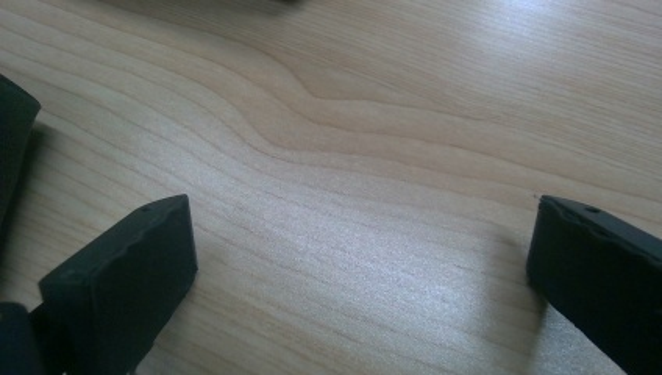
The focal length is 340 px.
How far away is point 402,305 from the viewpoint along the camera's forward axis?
0.09 meters

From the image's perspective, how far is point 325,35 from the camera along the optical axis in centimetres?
13.9

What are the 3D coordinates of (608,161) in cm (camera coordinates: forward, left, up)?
(11.2, -9.2, 0.8)

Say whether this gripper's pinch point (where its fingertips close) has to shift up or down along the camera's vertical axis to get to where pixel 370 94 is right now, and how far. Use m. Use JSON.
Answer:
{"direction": "up", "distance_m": 0.041}

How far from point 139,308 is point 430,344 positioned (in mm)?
69

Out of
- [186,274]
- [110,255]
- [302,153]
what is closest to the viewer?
[110,255]

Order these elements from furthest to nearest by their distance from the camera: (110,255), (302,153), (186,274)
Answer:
1. (302,153)
2. (186,274)
3. (110,255)

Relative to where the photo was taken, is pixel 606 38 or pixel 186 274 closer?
pixel 186 274

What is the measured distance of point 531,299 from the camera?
9.3 cm

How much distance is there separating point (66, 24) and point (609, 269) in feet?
0.67

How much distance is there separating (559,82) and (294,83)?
10.0 centimetres

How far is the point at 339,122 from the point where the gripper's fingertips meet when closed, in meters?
0.03

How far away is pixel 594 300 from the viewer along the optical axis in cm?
6.7

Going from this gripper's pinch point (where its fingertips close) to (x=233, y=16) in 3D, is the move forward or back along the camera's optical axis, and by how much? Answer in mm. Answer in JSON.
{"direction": "forward", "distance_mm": 33}

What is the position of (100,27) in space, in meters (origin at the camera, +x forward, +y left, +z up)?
(0.143, 0.098, 0.068)

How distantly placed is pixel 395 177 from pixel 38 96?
0.444ft

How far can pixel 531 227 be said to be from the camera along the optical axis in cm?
10.2

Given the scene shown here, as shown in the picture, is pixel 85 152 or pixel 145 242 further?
pixel 85 152

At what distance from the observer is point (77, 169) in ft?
0.37

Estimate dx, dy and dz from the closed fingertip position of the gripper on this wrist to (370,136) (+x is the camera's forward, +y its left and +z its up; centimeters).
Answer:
(0.4, -0.5, 2.4)

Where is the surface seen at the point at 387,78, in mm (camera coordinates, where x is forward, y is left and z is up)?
(128, -22, 41)

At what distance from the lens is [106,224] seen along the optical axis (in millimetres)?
103

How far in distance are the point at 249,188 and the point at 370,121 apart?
0.05 m

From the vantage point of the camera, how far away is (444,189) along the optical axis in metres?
0.11

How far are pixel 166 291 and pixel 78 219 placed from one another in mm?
54

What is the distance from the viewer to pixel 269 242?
0.328ft

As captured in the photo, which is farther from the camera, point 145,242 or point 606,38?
point 606,38
